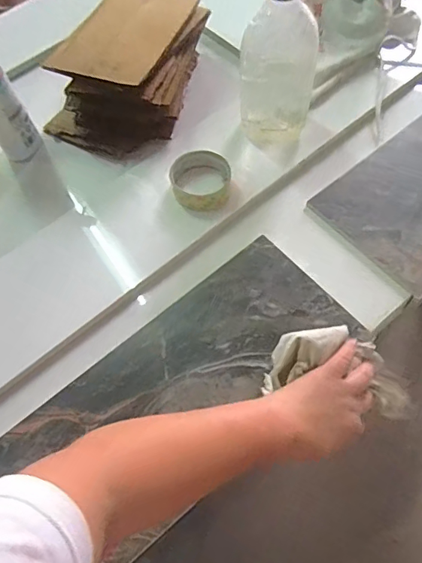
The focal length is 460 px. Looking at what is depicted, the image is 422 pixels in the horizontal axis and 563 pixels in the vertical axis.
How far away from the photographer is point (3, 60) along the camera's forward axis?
31.98 inches

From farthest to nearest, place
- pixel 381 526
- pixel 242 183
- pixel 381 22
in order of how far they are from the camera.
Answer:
1. pixel 381 526
2. pixel 381 22
3. pixel 242 183

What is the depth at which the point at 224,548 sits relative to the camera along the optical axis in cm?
119.4

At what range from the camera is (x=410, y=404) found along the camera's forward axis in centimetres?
130.2

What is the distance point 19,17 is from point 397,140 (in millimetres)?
670

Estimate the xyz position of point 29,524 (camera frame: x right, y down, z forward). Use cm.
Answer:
(-10.5, 14.1, 26.8)

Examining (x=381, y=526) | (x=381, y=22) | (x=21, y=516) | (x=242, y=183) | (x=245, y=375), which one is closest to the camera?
(x=21, y=516)

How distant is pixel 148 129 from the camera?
0.665 meters

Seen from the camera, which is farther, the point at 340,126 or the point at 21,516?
the point at 340,126

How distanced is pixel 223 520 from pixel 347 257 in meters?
0.918

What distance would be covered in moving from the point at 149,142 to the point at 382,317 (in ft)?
1.346

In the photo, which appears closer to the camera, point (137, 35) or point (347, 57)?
point (137, 35)

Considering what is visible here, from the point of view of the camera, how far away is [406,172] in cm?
64.3

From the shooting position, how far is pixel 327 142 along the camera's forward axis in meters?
0.678

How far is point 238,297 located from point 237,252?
65mm

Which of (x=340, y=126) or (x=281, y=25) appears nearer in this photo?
(x=281, y=25)

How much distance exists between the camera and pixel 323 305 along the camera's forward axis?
567mm

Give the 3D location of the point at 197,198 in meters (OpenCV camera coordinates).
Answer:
(-0.019, -0.112, 0.623)

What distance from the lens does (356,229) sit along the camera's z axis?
2.001ft

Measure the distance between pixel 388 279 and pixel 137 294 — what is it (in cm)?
31.5

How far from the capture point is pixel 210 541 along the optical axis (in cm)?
119.5

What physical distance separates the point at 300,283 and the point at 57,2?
0.701 meters

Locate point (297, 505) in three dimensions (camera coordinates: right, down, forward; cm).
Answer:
(23.1, 60.0, 124.5)
